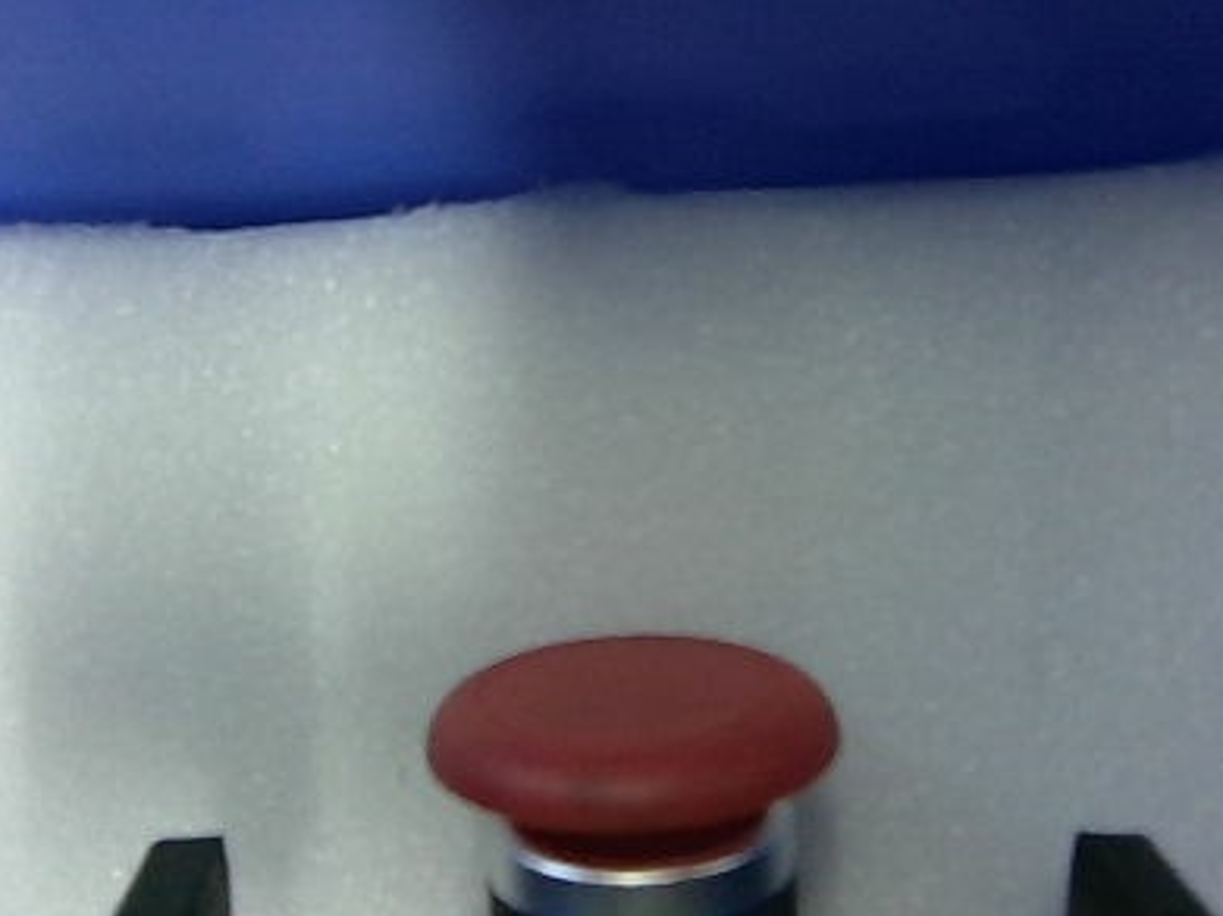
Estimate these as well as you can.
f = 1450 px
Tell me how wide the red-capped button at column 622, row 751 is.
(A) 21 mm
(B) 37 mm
B
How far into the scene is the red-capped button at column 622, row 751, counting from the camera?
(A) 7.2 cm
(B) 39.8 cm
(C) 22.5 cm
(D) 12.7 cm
D
